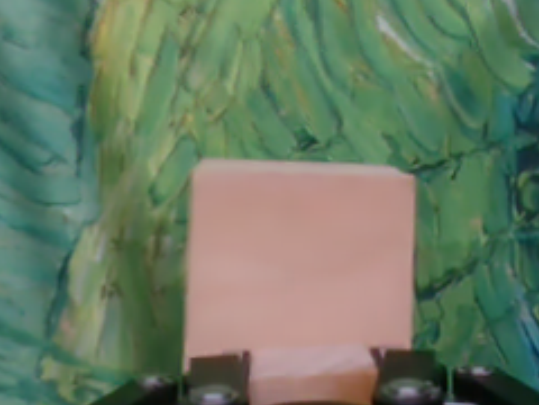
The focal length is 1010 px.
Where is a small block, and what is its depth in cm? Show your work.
Position in the image: (304, 223)
Endpoints: (187, 258), (412, 258)
Span in the image = 412 − 187 = 225 px
Physical span ≈ 6.0 cm
Depth = focal length × physical span / span in the image = 1010 × 6.0 / 225 = 26.9 cm
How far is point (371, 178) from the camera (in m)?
0.274
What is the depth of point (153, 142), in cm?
32.6
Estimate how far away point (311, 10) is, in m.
0.332
